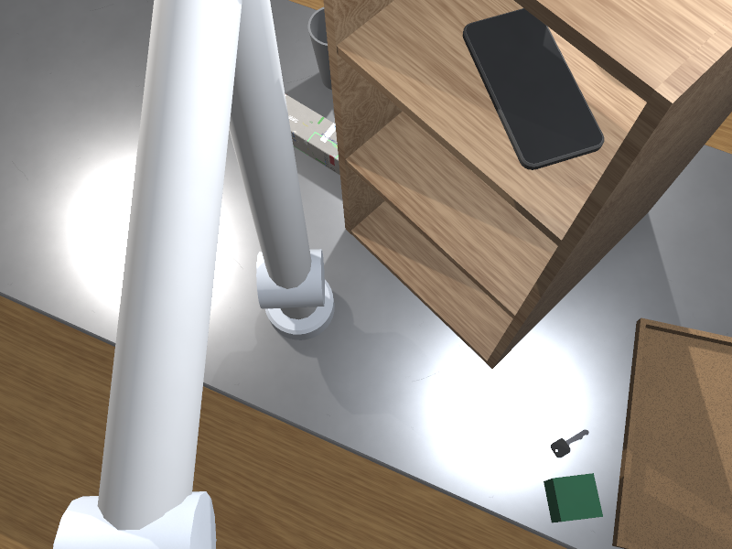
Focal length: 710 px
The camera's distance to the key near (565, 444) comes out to 86.3 centimeters.
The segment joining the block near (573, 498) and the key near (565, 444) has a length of 7.8 centimeters.
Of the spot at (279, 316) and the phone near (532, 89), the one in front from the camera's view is the phone near (532, 89).
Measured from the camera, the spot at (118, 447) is 38.6 centimeters away.
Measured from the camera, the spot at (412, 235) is 95.3 centimeters away.
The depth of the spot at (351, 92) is 68.0 centimeters.
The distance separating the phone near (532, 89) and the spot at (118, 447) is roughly 40.6 centimeters.
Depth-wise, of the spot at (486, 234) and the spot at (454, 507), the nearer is the spot at (486, 234).
